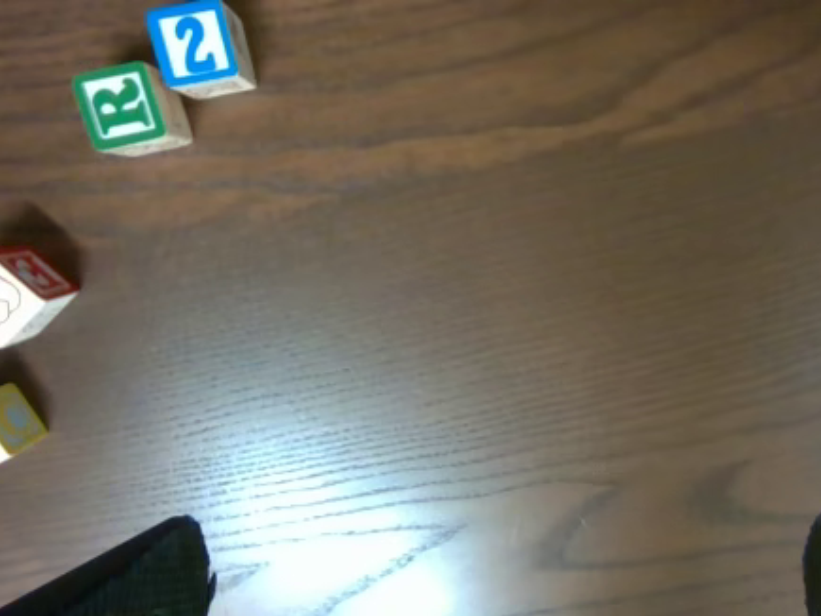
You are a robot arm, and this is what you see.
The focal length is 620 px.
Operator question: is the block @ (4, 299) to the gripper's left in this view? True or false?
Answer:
True
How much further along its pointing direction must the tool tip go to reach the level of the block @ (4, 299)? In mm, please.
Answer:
164 mm
